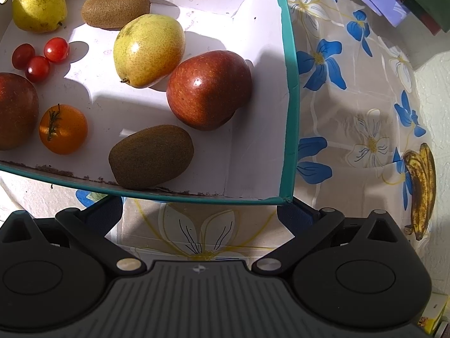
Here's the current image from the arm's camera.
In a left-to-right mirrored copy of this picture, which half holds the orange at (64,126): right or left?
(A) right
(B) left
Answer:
A
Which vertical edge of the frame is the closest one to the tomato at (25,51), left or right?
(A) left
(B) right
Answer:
A
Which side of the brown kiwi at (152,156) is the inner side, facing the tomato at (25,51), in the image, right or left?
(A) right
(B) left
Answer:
B
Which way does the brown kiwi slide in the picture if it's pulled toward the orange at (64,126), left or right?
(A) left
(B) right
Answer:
A
